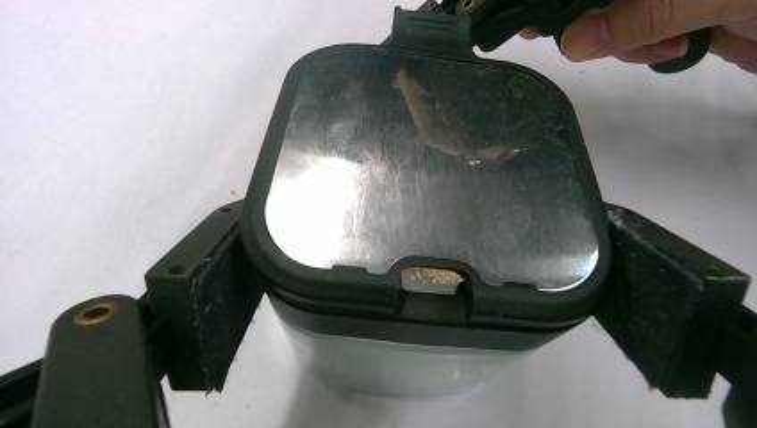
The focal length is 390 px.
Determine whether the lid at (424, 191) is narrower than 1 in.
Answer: Nope
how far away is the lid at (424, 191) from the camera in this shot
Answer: Around 3.0 in
